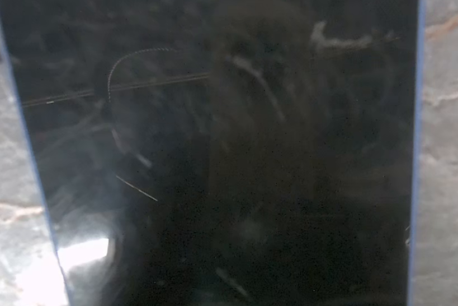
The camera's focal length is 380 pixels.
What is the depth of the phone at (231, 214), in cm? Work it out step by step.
Real size ≈ 7.6 cm
Opposite edges: (48, 214), (413, 214)
Size in pixels = 413 − 48 = 365 px
Depth = focal length × real size ÷ size in pixels = 380 × 7.6 ÷ 365 = 7.9 cm
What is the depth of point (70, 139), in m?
0.075
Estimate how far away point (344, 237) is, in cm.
7.9
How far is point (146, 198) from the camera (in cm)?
7.7
